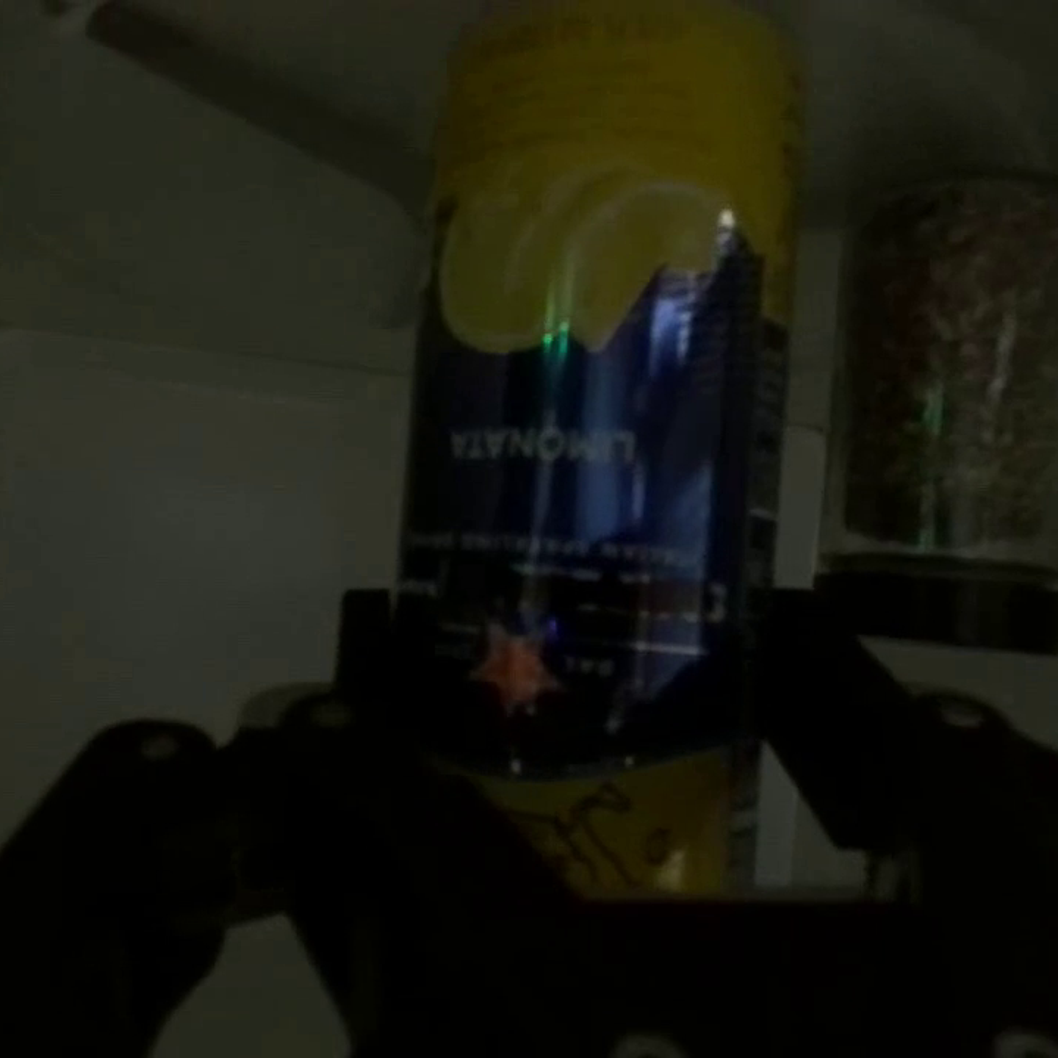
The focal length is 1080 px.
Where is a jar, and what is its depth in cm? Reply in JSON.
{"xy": [957, 381], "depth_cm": 19.9}
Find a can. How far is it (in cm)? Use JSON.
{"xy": [595, 443], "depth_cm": 14.3}
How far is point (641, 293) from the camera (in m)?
0.144
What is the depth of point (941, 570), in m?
0.197
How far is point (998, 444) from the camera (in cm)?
19.7
